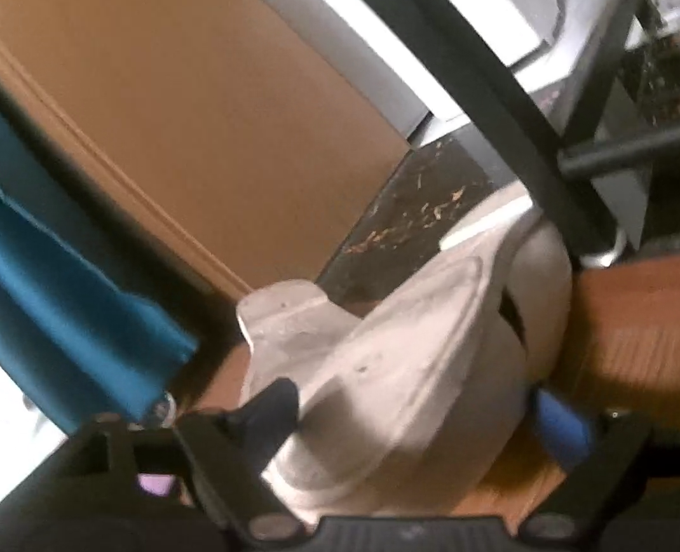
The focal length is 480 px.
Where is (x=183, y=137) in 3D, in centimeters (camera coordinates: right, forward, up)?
(-17.2, 47.5, 14.7)

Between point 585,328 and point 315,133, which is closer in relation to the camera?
point 585,328

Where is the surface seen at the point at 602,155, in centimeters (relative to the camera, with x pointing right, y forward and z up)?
(10.3, 16.2, 4.8)

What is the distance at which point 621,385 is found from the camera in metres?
0.148

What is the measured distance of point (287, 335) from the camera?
0.280m

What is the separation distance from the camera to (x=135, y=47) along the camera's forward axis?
0.454 meters

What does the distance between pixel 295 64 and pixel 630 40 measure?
386mm

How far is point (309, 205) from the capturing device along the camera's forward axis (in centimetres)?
53.4

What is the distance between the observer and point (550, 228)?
198mm

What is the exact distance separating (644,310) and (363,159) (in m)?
0.453

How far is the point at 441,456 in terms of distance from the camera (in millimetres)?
120

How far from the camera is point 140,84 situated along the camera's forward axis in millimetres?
455

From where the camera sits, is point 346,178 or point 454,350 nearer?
point 454,350

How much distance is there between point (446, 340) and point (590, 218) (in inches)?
4.23

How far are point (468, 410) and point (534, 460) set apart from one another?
6.0cm

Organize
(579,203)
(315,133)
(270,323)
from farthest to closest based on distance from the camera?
1. (315,133)
2. (270,323)
3. (579,203)

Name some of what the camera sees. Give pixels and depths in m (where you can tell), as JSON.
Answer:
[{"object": "black shoe rack", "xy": [533, 141], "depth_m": 0.174}, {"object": "white shoe", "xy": [405, 371]}]

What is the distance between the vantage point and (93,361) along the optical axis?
0.536 meters
